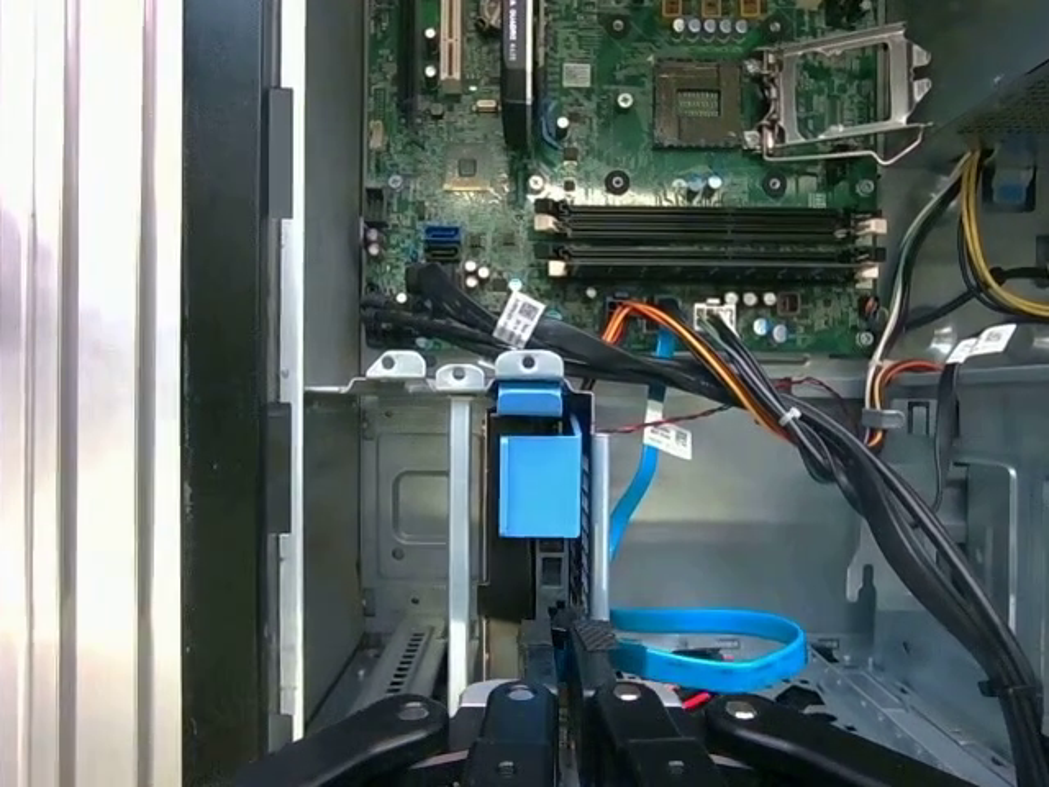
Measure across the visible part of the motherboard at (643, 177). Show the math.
Real span: about 24.3 cm
Edge pixels: (367, 177), (877, 177)
Span in pixels = 877 - 367 = 510 px
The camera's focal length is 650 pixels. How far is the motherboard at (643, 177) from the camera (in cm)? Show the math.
Distance = focal length * real span / span in pixels = 650 * 24.3 / 510 = 31.0 cm
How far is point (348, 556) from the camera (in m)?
0.293
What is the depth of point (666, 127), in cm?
30.7
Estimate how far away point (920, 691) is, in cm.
28.0
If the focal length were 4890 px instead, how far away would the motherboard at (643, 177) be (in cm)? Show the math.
Distance = focal length * real span / span in pixels = 4890 * 24.3 / 510 = 233.0 cm
